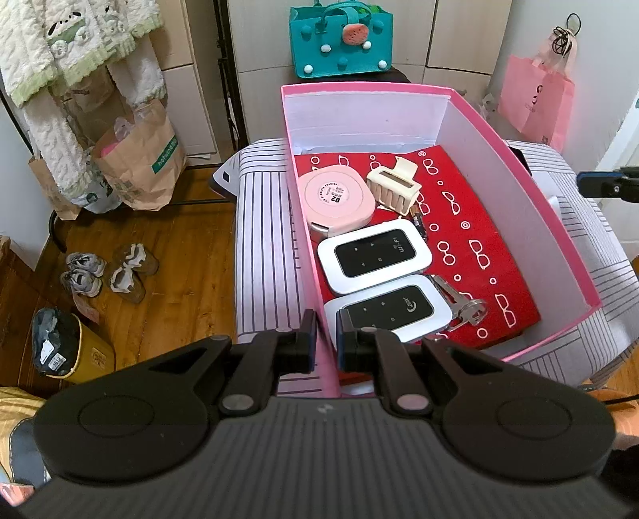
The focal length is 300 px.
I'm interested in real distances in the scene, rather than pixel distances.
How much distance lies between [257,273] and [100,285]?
1.104 m

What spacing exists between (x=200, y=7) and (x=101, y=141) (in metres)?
0.633

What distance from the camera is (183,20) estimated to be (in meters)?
0.754

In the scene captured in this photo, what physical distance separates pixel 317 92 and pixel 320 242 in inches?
6.43

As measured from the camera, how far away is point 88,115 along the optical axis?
911mm

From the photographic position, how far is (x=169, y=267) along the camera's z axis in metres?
1.051

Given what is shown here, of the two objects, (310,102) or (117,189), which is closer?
(310,102)

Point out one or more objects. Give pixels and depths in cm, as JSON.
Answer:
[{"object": "striped table", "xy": [263, 240], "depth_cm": 30.0}, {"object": "round pink case", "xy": [339, 198], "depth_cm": 28.7}, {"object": "pink bag", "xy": [535, 100], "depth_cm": 74.9}, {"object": "pink box", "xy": [499, 160], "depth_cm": 25.7}]

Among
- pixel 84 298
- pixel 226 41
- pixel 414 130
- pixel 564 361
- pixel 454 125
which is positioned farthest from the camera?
pixel 84 298

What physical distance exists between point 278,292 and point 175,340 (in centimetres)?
82.5

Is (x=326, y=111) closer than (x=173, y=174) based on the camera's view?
Yes

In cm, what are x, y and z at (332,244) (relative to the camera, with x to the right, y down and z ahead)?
(0.7, -0.2, 27.5)

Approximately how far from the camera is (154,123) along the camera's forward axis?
88.4cm

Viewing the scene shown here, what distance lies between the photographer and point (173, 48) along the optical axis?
33.10 inches

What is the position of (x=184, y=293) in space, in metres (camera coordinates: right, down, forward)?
(-0.511, 0.174, 0.992)

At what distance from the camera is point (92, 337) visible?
2.283 ft

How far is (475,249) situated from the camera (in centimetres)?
27.2

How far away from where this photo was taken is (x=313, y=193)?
0.947ft
